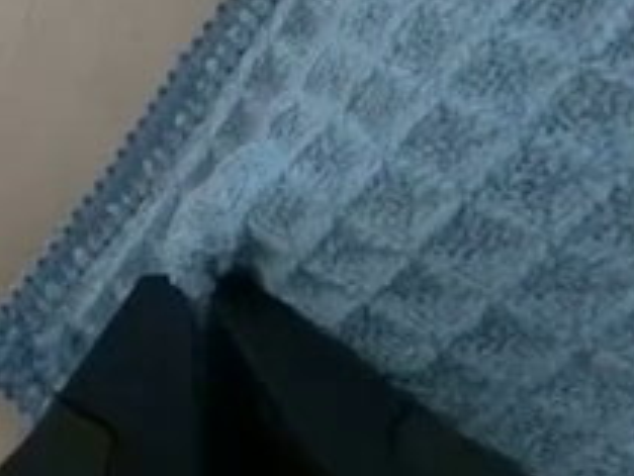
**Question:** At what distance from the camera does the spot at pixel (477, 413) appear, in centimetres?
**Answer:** 10.6 cm

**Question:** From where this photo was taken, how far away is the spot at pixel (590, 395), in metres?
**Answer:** 0.105 m

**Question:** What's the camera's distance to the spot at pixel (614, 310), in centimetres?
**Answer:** 10.2 cm

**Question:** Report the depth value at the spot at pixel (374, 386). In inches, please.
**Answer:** 3.1 in

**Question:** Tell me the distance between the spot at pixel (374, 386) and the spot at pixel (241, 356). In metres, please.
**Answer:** 0.012 m

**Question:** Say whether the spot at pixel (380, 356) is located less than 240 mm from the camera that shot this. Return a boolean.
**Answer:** true

